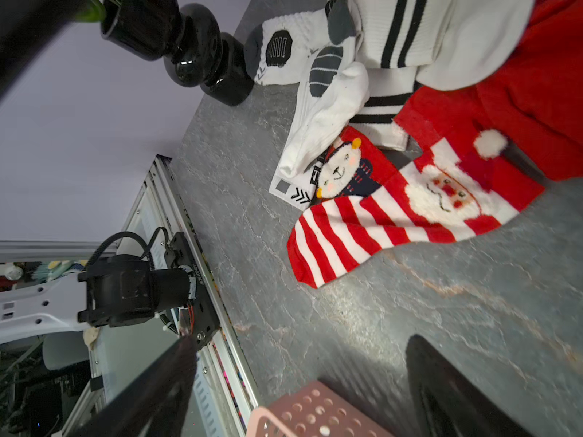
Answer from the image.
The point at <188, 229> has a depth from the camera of 19.1 in.
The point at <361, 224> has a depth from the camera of 9.4 in.
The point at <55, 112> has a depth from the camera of 17.7 in.
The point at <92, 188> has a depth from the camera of 22.8 in.
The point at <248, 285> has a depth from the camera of 14.3 in.
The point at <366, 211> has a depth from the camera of 9.3 in.
